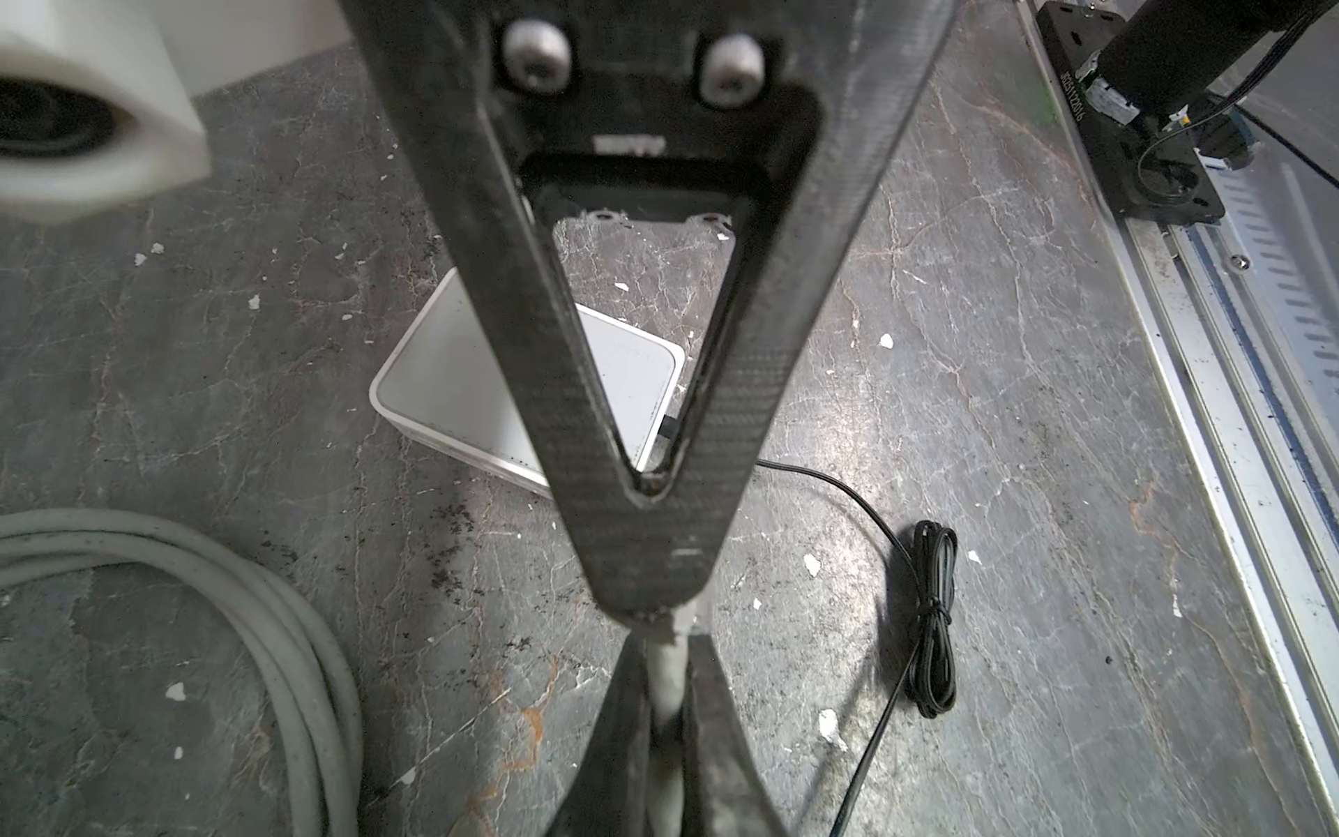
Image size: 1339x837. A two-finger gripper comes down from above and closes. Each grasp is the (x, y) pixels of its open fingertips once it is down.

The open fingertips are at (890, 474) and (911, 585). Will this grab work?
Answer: No

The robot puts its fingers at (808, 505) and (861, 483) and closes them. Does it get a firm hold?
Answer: No

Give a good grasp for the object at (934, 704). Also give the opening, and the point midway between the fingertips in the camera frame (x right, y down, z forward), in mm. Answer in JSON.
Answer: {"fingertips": [[863, 556], [935, 500]], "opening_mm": 42, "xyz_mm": [96, 50, 194]}

